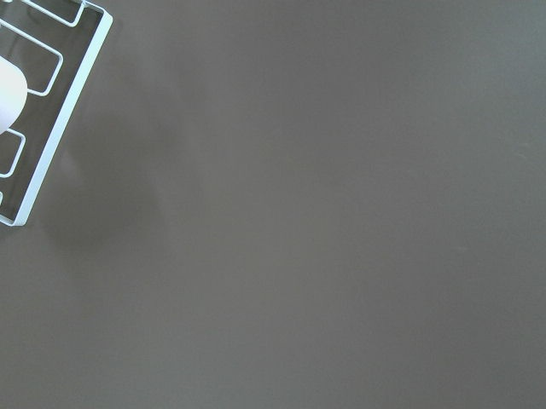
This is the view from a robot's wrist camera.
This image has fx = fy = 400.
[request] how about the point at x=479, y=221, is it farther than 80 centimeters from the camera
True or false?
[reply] False
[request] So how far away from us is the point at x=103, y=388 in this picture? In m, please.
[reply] 0.389 meters, roughly.
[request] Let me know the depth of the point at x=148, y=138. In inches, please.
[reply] 15.5 inches from the camera.
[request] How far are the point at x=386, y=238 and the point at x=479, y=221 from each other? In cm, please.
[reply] Approximately 8.1 centimeters.
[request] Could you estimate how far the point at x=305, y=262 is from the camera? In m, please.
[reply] Close to 0.367 meters.
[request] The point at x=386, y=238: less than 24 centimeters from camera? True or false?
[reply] False
